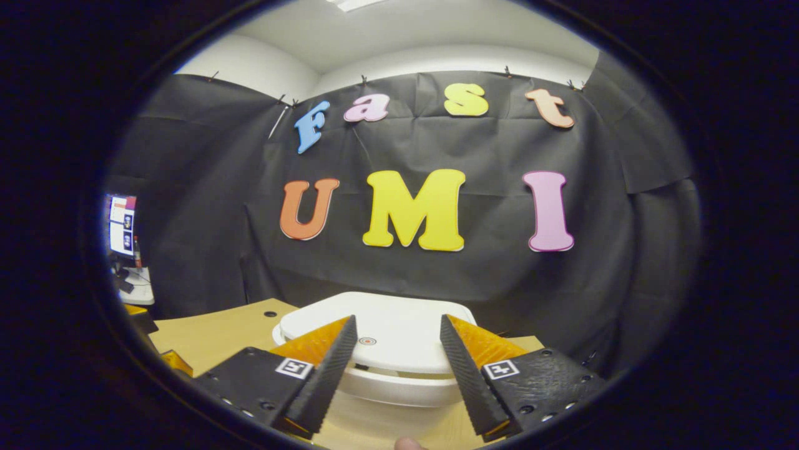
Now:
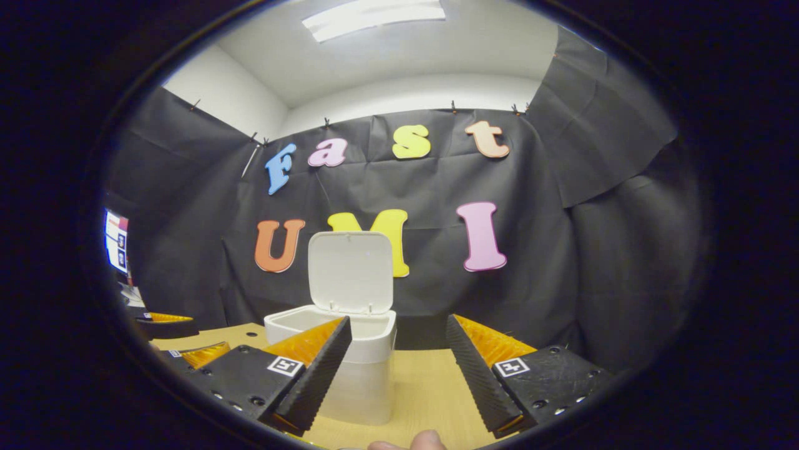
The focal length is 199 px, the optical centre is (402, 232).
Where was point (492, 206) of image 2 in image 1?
[561, 178]
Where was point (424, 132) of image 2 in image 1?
[480, 91]
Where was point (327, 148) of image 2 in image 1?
[366, 103]
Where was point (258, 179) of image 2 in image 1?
[287, 139]
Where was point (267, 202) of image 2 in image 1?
[296, 162]
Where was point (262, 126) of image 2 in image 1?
[290, 90]
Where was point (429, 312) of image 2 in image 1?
[482, 296]
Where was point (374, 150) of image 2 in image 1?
[422, 105]
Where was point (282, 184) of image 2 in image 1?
[313, 142]
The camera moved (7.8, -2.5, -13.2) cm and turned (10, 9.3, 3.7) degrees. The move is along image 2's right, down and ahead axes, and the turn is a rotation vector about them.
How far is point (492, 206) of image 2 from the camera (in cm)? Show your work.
Same point in image 1: (561, 178)
Lens distortion: too large to triangulate
Depth by eye ≈ 73.8 cm
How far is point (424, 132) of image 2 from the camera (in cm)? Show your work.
Same point in image 1: (480, 91)
Lens distortion: too large to triangulate
Depth by eye ≈ 93.5 cm
